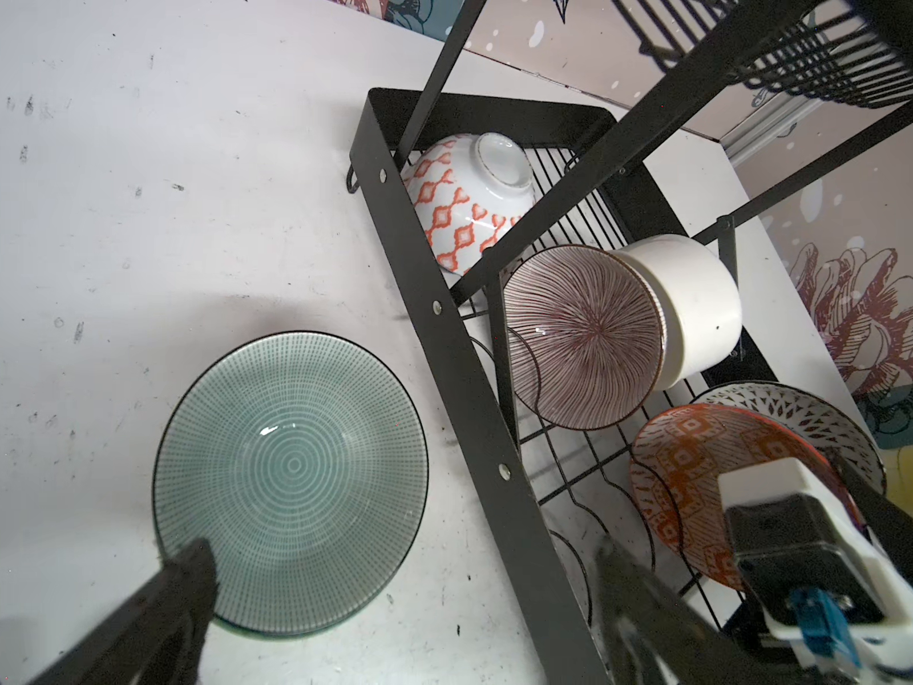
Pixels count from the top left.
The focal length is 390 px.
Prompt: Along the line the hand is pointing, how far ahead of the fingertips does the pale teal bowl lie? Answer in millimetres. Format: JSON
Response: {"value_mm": 89}

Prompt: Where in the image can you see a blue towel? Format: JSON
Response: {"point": null}

